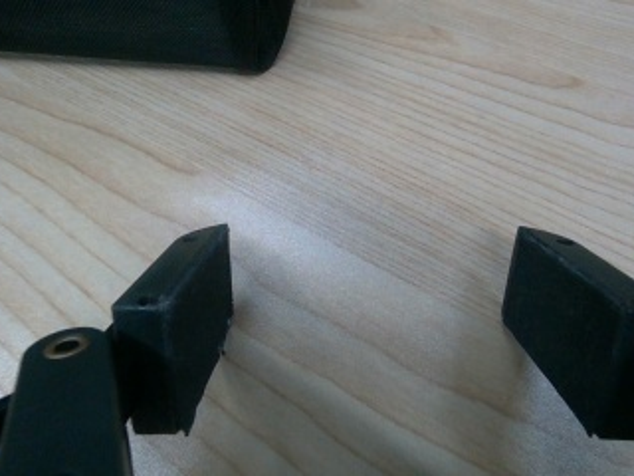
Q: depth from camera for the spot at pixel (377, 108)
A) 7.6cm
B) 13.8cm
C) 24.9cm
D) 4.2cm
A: B) 13.8cm
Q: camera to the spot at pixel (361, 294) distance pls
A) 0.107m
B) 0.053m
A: A) 0.107m
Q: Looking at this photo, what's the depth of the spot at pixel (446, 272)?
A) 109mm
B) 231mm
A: A) 109mm
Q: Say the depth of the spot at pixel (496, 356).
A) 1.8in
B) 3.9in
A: B) 3.9in
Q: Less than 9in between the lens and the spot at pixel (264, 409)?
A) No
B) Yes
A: B) Yes
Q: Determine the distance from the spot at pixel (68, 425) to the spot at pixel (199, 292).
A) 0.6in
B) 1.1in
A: B) 1.1in
